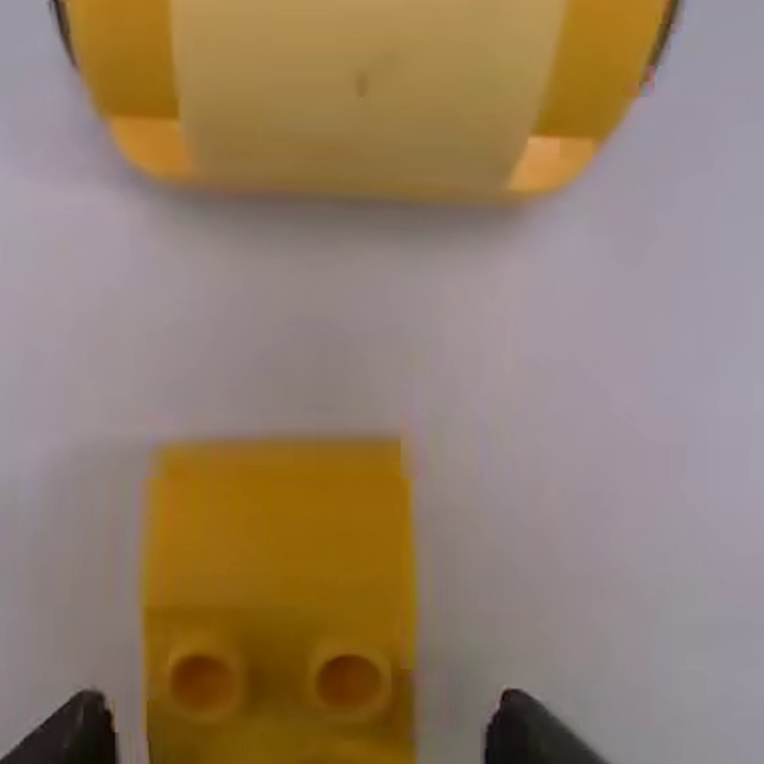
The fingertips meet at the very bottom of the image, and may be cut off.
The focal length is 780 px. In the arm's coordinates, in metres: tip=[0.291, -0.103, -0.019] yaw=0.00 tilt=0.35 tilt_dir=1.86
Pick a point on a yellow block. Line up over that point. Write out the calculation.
Yellow block: pixel (278, 548)
Where the gripper would land: (294, 735)
Gap right in the image ~ -0.001 m
Gap up in the image ~ 0.025 m
Image right, in the arm's axes = (cos(yaw), sin(yaw)) = (cos(0.00), sin(0.00)) = (1.000, 0.000)
Image up, in the arm's axes = (-sin(yaw), cos(yaw)) = (0.000, 1.000)
Move = gap right * image right + gap up * image up = -0.001 * (1.000, 0.000) + 0.025 * (0.000, 1.000) = (-0.001, 0.025) m
New position = tip + move = (0.291, -0.103) + (-0.001, 0.025) = (0.290, -0.078) m
Distance to move = sqrt((-0.001)**2 + 0.025**2) = 0.025 m
Lined up already (within 0.02 m)? 0.025 >= 0.02, so no
